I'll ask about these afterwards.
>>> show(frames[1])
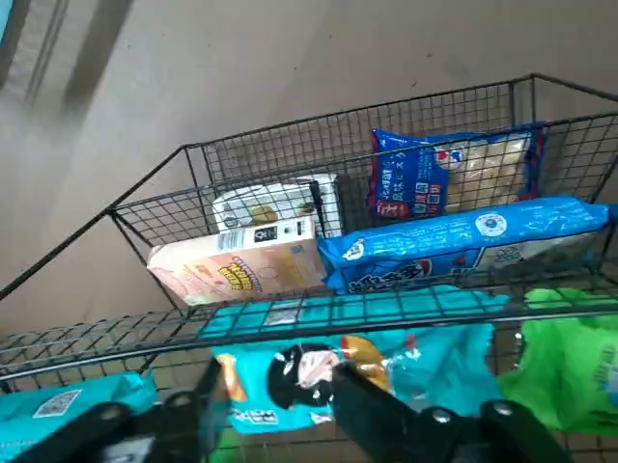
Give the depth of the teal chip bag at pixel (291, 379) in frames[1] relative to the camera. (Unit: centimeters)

Close to 13.4 centimeters.

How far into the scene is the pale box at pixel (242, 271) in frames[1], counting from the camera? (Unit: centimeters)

34.6 centimeters.

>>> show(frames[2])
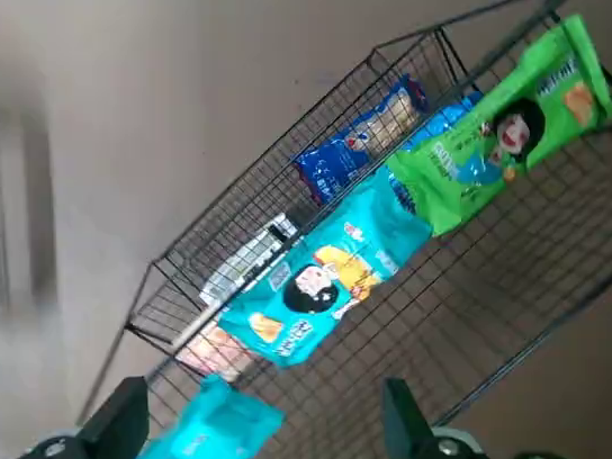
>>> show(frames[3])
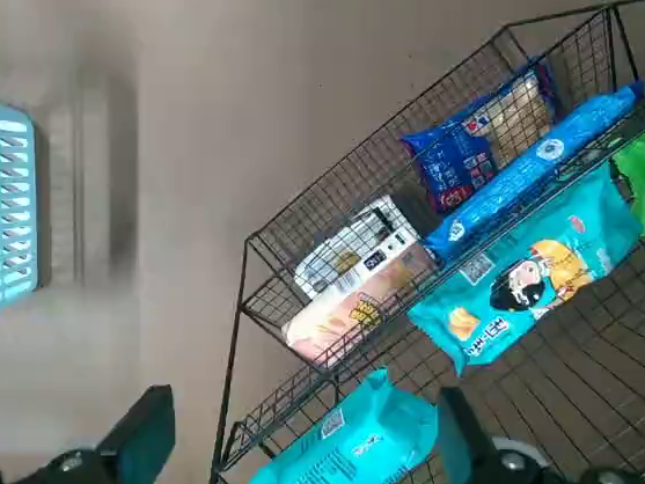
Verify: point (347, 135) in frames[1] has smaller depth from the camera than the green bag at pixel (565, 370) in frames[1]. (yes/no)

no

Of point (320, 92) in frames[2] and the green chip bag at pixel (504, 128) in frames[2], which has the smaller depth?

Going with the green chip bag at pixel (504, 128) in frames[2].

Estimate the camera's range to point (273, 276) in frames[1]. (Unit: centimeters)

Roughly 35.2 centimeters.

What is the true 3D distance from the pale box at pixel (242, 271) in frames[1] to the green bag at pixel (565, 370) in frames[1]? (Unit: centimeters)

~26.6 centimeters

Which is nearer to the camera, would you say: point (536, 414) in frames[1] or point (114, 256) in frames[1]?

It's point (536, 414) in frames[1].

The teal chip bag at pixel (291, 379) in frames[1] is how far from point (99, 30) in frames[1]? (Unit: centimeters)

About 55.7 centimeters.

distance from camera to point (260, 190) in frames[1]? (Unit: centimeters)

47.2 centimeters or so.

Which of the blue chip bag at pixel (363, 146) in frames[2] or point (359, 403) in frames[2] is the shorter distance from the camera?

The blue chip bag at pixel (363, 146) in frames[2] is in front.

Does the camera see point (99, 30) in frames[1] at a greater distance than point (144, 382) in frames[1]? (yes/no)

yes

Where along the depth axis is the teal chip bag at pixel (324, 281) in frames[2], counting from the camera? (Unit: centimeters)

It's roughly 23.7 centimeters from the lens.

